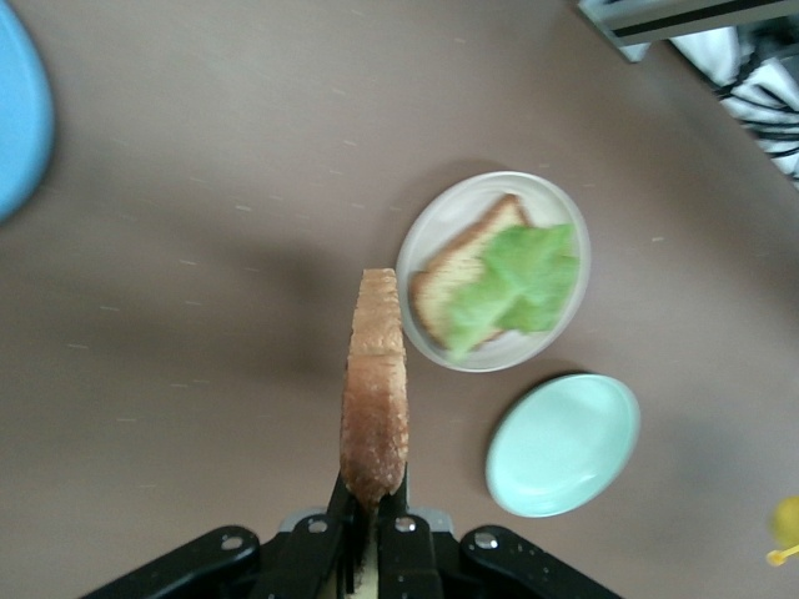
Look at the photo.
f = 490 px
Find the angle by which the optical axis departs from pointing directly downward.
around 27 deg
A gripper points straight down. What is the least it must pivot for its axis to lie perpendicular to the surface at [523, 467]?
around 3 deg
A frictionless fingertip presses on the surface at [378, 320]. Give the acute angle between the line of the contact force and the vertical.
around 90 deg
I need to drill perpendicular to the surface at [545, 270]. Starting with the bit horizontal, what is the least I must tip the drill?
around 71 deg
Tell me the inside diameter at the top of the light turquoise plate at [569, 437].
around 0.190 m
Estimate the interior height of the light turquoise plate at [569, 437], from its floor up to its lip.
around 0.012 m
